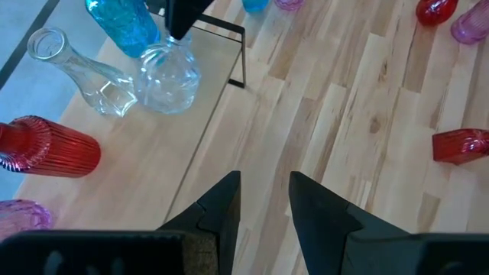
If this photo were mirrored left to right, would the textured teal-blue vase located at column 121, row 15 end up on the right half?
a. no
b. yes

b.

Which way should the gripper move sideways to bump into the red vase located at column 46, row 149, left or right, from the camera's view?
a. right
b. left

b.

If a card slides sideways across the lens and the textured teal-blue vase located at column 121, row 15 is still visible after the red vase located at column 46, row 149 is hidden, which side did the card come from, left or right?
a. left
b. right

a.

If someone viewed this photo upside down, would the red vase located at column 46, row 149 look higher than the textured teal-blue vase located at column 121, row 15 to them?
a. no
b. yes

b.

